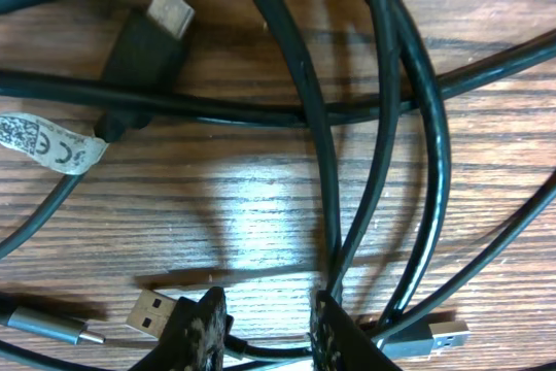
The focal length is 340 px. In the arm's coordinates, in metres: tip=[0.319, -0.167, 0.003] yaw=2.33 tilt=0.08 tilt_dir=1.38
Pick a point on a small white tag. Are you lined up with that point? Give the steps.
Small white tag: pixel (66, 150)
Where the gripper would land: (267, 273)
Offset right in the picture ≈ -0.043 m
Offset up in the picture ≈ 0.048 m
Picture right, in the arm's axes = (cos(yaw), sin(yaw)) = (cos(2.33), sin(2.33)) = (-0.688, 0.725)
Picture up, in the arm's axes = (-sin(yaw), cos(yaw)) = (-0.725, -0.688)
Move = offset right · picture right + offset up · picture up = -0.043 · (-0.688, 0.725) + 0.048 · (-0.725, -0.688) = (-0.005, -0.064) m
Goal = tip + move = (0.319, -0.167) + (-0.005, -0.064) = (0.314, -0.231) m
Length of the move = √((-0.005)² + (-0.064)²) = 0.064 m
Lined up (within 0.02 m)? 0.064 ≥ 0.02, so no
